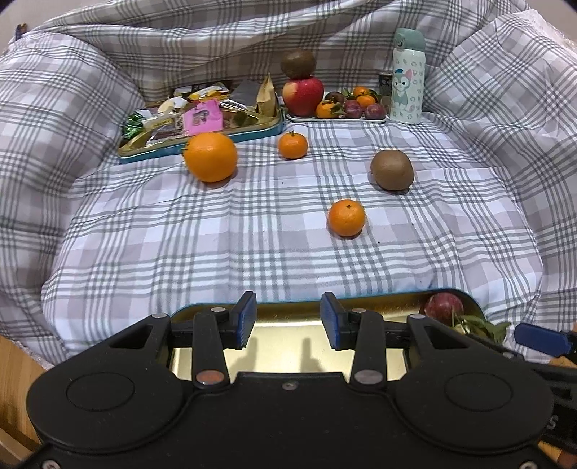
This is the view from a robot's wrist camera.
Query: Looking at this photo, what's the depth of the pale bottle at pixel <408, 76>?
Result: Estimated at 39.1 centimeters.
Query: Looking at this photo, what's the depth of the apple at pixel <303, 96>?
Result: Estimated at 41.8 centimeters.
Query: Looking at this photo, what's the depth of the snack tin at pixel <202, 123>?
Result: Estimated at 39.6 centimeters.
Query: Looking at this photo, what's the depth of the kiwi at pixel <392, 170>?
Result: Estimated at 30.3 centimeters.
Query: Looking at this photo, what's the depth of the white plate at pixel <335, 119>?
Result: Estimated at 43.0 centimeters.
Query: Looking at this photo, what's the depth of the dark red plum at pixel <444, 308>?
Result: Estimated at 21.9 centimeters.
